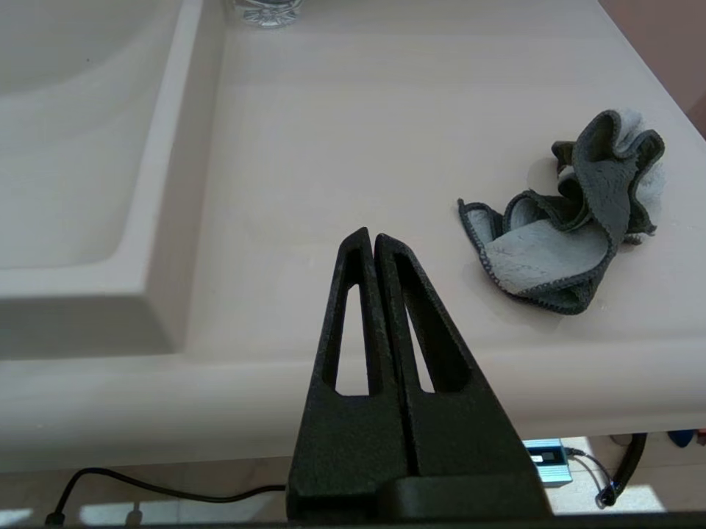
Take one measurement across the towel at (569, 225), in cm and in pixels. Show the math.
Real span ≈ 12.4 cm
Opposite edges: (488, 276), (658, 171)
Span in pixels = √((658 − 488)² + (276 − 171)²) = 200 px
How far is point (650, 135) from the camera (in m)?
0.272
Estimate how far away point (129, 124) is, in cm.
38.2
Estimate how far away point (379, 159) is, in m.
0.341
